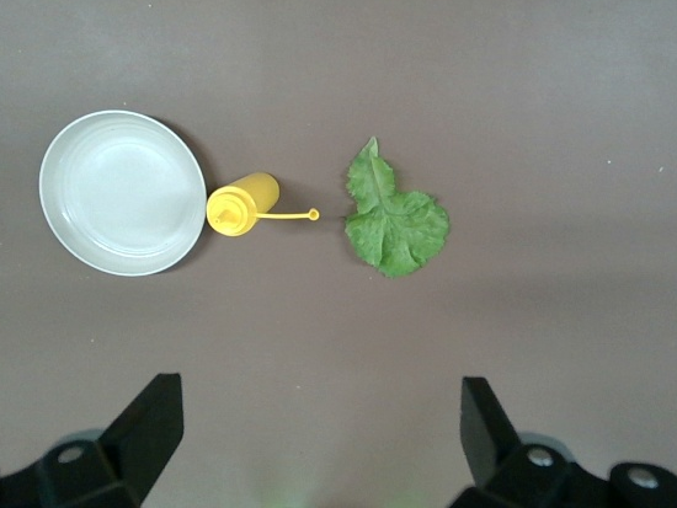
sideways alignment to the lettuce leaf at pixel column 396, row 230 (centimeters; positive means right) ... 6.3
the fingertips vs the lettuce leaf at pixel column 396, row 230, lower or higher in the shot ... lower
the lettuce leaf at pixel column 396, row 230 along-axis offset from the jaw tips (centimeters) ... 41.7
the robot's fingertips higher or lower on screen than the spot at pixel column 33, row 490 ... higher
